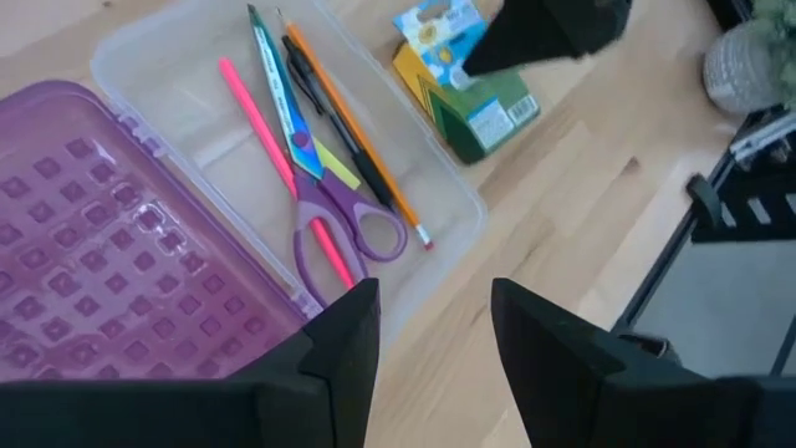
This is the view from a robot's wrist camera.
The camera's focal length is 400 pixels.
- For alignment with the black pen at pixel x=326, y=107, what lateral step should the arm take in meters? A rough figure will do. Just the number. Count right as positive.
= -0.06
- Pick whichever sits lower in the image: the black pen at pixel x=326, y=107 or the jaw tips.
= the jaw tips
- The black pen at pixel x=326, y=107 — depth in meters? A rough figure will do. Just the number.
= 0.27
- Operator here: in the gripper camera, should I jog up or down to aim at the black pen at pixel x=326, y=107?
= up
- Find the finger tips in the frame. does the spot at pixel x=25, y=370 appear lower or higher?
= lower
